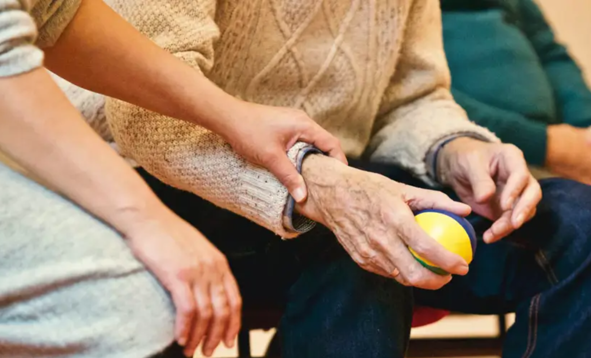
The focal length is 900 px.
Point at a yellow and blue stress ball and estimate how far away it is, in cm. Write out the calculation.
Position in the image: (447, 235)
Opposite edges: (416, 212), (473, 257)
Span in the image = √((473 − 416)² + (257 − 212)²) = 73 px
True span ≈ 6.2 cm
Distance = focal length × true span ÷ span in the image = 900 × 6.2 ÷ 73 = 76.4 cm
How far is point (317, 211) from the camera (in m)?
0.817
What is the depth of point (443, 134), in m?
0.988
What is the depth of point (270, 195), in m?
0.827
